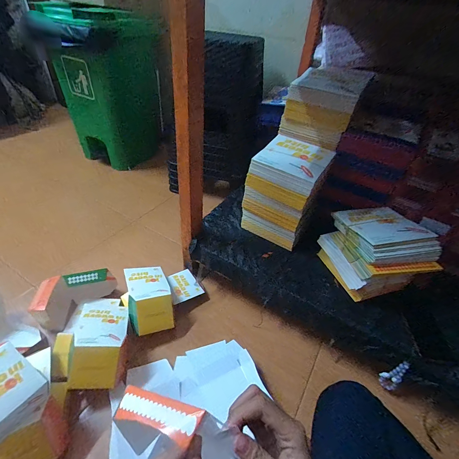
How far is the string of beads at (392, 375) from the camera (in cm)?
60.8
